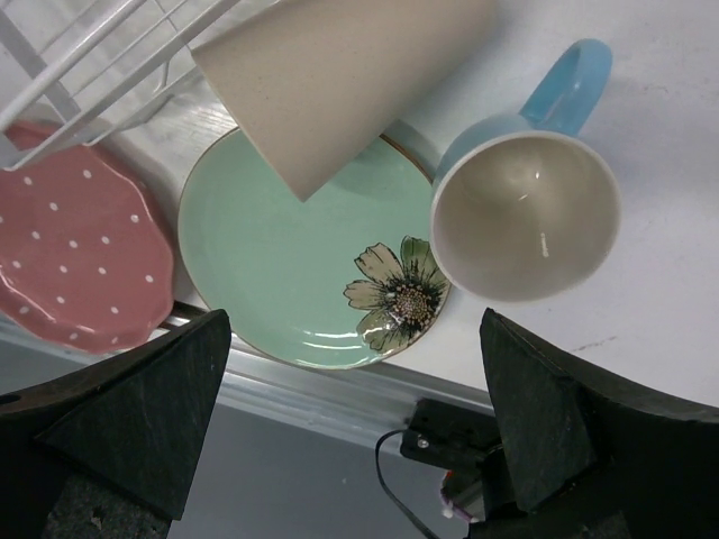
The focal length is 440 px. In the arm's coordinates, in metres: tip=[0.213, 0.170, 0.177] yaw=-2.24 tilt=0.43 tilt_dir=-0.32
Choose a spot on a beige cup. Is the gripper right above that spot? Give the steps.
Beige cup: at (312, 75)
Where the gripper would land: (399, 186)
Offset right in the picture ≈ -0.031 m
Offset up in the picture ≈ 0.071 m
Picture right, in the arm's axes = (cos(yaw), sin(yaw)) = (cos(-2.24), sin(-2.24)) = (-0.620, -0.784)
Picture up, in the arm's axes = (-sin(yaw), cos(yaw)) = (0.784, -0.620)
Move = offset right × picture right + offset up × picture up = -0.031 × (-0.620, -0.784) + 0.071 × (0.784, -0.620) = (0.075, -0.020) m
New position = tip + move = (0.213, 0.170) + (0.075, -0.020) = (0.288, 0.150) m
Distance to move = √(0.075² + (-0.020)²) = 0.078 m
Lined up (within 0.02 m)? 0.078 ≥ 0.02, so no
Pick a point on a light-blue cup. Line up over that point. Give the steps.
Light-blue cup: at (525, 216)
Where the gripper would land: (399, 186)
Offset right in the picture ≈ 0.080 m
Offset up in the picture ≈ -0.012 m
Picture right, in the arm's axes = (cos(yaw), sin(yaw)) = (cos(-2.24), sin(-2.24)) = (-0.620, -0.784)
Picture up, in the arm's axes = (-sin(yaw), cos(yaw)) = (0.784, -0.620)
Move = offset right × picture right + offset up × picture up = 0.080 × (-0.620, -0.784) + (-0.012) × (0.784, -0.620) = (-0.059, -0.055) m
New position = tip + move = (0.213, 0.170) + (-0.059, -0.055) = (0.154, 0.115) m
Distance to move = √((-0.059)² + (-0.055)²) = 0.081 m
Lined up before moving (within 0.02 m)? 0.081 ≥ 0.02, so no
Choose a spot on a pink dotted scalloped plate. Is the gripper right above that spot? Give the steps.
Pink dotted scalloped plate: at (85, 252)
Where the gripper would land: (399, 186)
Offset right in the picture ≈ -0.251 m
Offset up in the picture ≈ -0.065 m
Picture right, in the arm's axes = (cos(yaw), sin(yaw)) = (cos(-2.24), sin(-2.24)) = (-0.620, -0.784)
Picture up, in the arm's axes = (-sin(yaw), cos(yaw)) = (0.784, -0.620)
Move = offset right × picture right + offset up × picture up = -0.251 × (-0.620, -0.784) + (-0.065) × (0.784, -0.620) = (0.105, 0.237) m
New position = tip + move = (0.213, 0.170) + (0.105, 0.237) = (0.318, 0.407) m
Distance to move = √(0.105² + 0.237²) = 0.259 m
Lined up (within 0.02 m)? 0.259 ≥ 0.02, so no
